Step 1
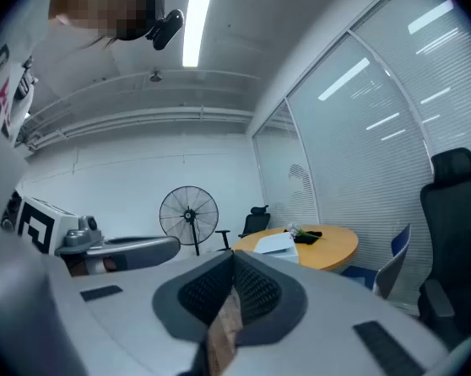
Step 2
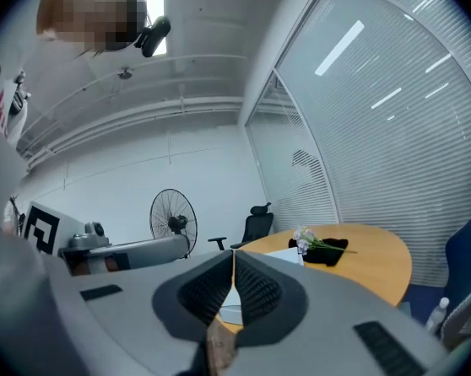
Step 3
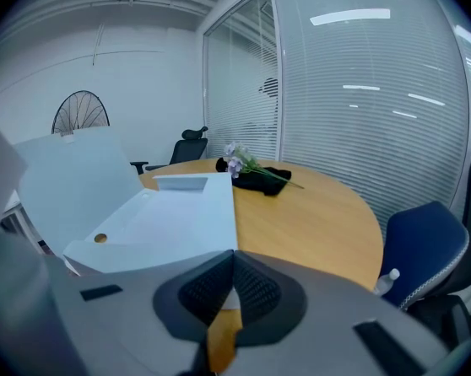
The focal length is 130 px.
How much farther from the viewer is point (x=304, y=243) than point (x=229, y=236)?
approx. 0.05m
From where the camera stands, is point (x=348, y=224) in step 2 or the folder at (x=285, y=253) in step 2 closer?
the folder at (x=285, y=253) in step 2
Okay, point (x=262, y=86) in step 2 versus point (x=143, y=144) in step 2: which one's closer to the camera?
point (x=262, y=86) in step 2
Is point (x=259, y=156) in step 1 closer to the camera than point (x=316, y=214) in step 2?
nope
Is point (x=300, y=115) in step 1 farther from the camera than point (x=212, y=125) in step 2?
nope
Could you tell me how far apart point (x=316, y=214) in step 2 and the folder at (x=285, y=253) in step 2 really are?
approx. 0.79m
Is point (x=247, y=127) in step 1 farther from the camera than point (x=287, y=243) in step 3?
yep
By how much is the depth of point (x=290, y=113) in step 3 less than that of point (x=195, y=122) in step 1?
1.83m
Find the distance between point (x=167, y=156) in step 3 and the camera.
approx. 1.57m
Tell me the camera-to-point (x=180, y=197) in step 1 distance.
approx. 1.69m
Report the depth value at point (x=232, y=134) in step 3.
approx. 1.22m
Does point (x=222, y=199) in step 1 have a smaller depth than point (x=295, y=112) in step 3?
nope
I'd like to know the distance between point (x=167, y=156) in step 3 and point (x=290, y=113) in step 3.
approx. 1.53m
